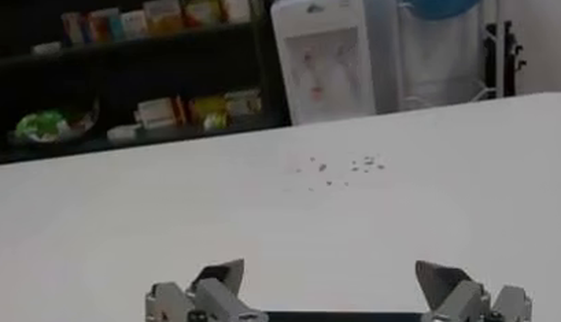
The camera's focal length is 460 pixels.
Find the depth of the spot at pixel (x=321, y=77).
1.5 m
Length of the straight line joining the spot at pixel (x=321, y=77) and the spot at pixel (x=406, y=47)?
0.5 m
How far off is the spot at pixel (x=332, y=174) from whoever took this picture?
0.5 m
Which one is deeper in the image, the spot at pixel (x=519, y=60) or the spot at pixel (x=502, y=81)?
the spot at pixel (x=519, y=60)
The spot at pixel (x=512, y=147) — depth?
0.5 m
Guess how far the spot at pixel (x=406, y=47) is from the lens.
1.8 m
